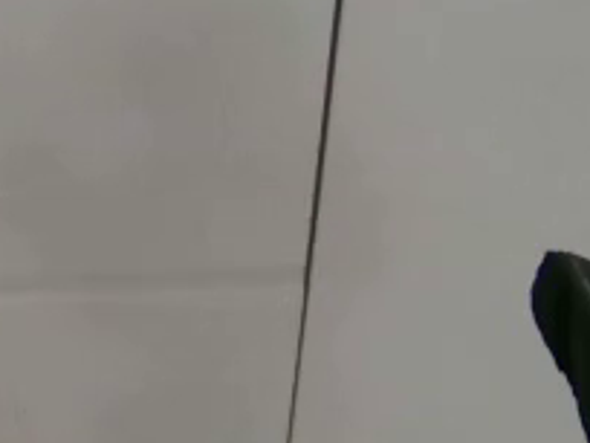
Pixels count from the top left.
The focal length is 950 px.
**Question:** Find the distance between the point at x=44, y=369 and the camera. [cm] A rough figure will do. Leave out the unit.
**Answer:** 34

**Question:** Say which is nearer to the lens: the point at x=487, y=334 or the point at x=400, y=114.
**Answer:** point at x=400, y=114

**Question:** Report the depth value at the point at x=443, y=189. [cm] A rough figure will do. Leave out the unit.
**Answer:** 33

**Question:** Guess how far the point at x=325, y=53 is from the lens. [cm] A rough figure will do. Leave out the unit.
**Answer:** 29

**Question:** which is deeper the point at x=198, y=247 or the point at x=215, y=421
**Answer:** point at x=215, y=421

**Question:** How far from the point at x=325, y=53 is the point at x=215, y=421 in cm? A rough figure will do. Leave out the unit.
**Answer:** 16

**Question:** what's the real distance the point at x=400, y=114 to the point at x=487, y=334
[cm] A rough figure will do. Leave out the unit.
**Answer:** 11

